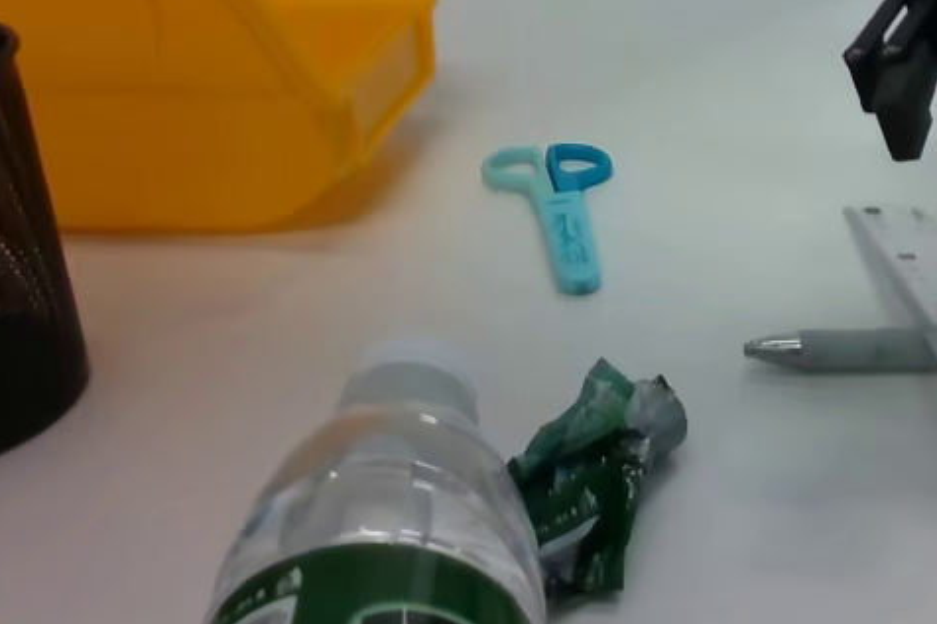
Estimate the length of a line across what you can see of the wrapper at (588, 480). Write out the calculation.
Actual size ~ 2.9 cm
Opposite edges: (522, 453), (639, 501)
Apparent size = sqrt((639 - 522)**2 + (501 - 453)**2) = 126 px
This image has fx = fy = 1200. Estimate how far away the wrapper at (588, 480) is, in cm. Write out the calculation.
Depth = focal length * actual size / apparent size = 1200 * 2.9 / 126 = 27.6 cm
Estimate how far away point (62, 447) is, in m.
0.336
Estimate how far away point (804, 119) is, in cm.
55.4
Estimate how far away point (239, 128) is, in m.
0.432
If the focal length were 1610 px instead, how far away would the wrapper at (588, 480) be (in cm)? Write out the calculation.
Depth = focal length * actual size / apparent size = 1610 * 2.9 / 126 = 37.1 cm
